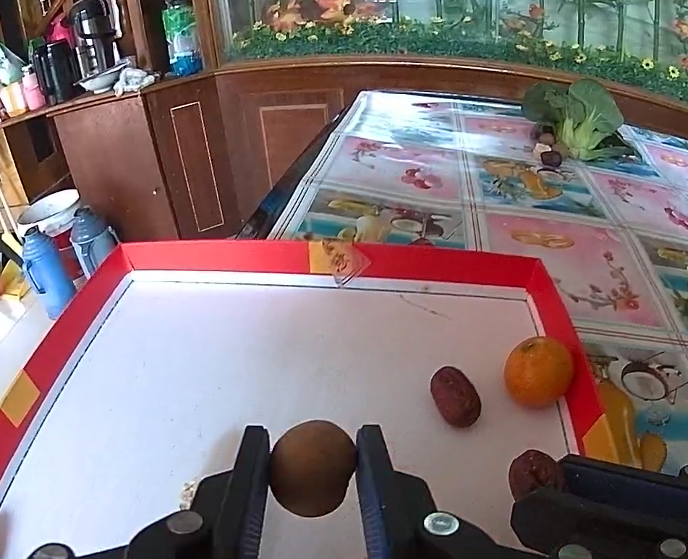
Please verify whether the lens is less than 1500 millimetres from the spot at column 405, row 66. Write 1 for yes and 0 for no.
1
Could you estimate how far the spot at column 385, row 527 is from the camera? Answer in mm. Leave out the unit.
75
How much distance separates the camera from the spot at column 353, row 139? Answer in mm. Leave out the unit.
476
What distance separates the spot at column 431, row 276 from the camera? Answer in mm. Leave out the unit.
244
